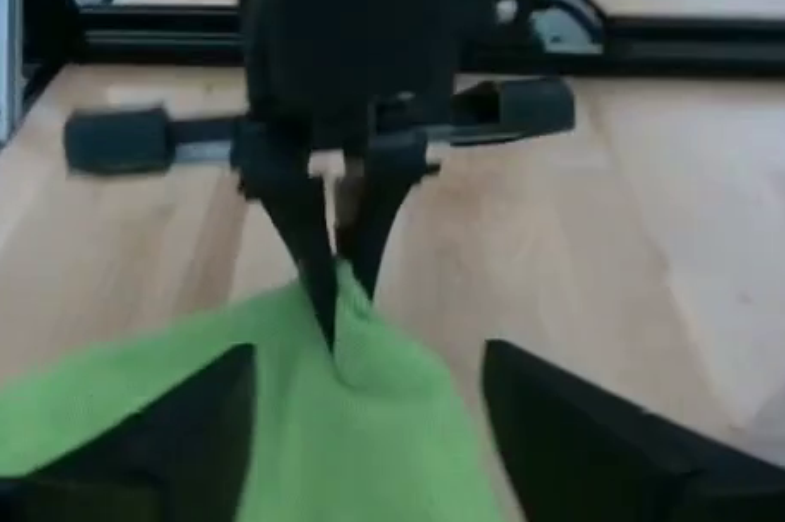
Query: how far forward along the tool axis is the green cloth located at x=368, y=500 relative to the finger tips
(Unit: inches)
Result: 3.0 in
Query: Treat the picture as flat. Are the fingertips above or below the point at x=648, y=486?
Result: Above
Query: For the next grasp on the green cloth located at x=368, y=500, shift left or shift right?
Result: Right
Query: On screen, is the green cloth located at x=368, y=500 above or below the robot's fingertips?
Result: Below
